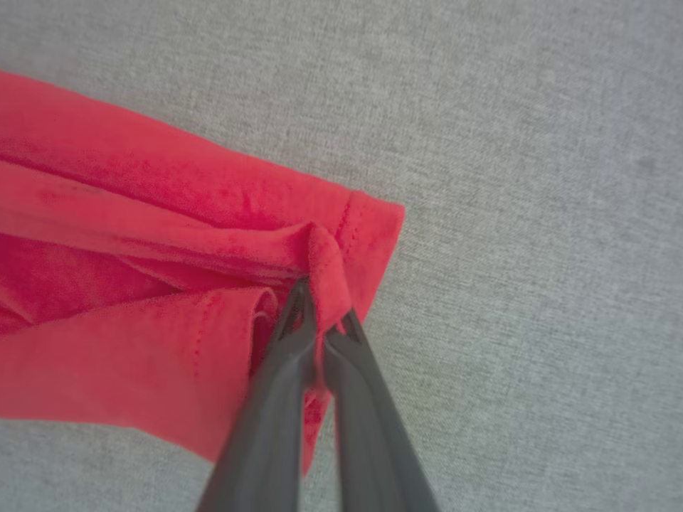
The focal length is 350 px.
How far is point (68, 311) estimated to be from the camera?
114 millimetres

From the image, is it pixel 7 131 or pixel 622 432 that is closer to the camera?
pixel 7 131

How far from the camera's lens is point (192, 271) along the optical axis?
11.1cm

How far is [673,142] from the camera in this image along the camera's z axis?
5.50 inches

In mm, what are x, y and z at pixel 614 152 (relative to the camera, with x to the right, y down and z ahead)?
(100, -38, 136)

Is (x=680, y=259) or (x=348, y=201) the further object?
(x=680, y=259)

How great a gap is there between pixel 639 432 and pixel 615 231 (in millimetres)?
76

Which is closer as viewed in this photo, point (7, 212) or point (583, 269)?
point (7, 212)

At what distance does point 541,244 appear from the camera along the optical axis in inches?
5.23

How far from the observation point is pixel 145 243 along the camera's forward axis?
0.346 feet

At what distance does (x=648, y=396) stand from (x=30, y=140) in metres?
0.235

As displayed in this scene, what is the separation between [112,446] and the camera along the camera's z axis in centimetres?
12.7

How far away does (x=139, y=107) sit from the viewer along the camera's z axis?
0.120 m

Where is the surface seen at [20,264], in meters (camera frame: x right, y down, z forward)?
(-0.111, 0.003, 0.110)

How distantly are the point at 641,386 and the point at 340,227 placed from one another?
0.418 feet

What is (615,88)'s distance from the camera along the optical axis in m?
0.138

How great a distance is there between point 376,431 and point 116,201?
0.099m

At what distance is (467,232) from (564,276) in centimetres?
3.9

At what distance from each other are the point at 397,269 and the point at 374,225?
0.88 inches

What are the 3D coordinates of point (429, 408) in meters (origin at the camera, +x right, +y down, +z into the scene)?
(0.032, 0.055, 0.132)

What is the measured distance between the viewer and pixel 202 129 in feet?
0.400
